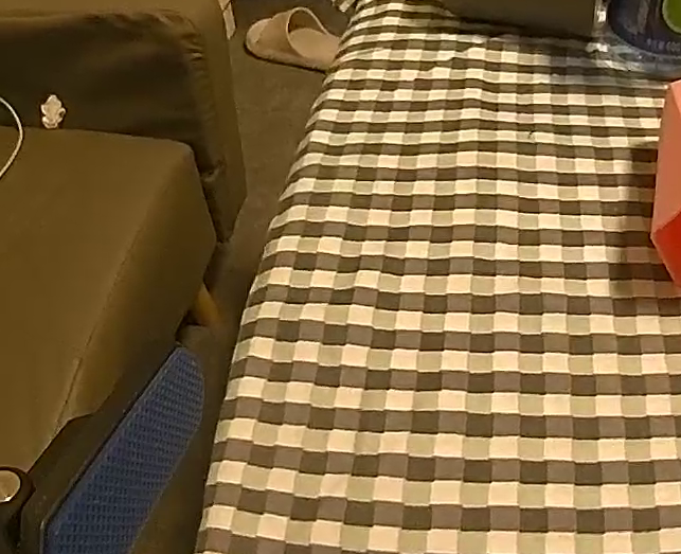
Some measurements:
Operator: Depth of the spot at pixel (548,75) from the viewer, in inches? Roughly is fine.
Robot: 14 inches
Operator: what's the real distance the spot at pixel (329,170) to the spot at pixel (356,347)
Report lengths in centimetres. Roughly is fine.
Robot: 10 centimetres
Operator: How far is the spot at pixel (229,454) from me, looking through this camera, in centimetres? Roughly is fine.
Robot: 24 centimetres
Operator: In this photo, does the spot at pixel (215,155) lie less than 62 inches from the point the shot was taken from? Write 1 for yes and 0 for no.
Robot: 1
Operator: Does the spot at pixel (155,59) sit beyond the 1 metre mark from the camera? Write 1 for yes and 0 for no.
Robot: 0
